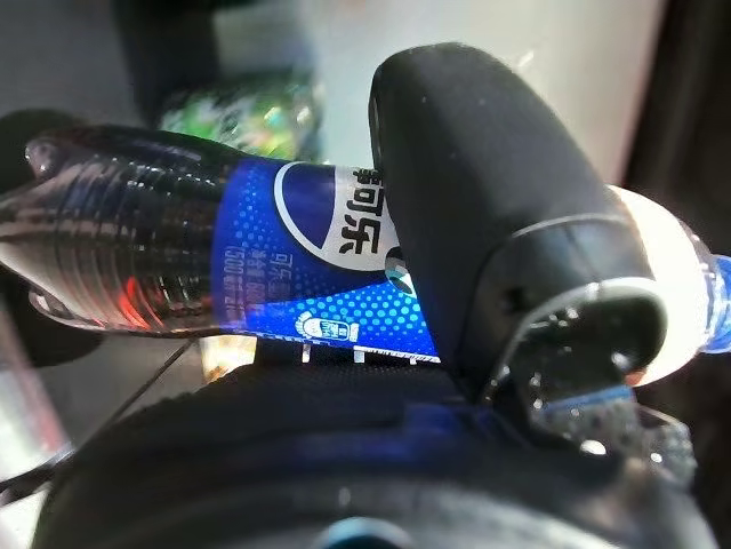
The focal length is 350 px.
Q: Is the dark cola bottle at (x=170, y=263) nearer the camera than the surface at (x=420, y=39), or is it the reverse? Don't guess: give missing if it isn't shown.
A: the dark cola bottle at (x=170, y=263)
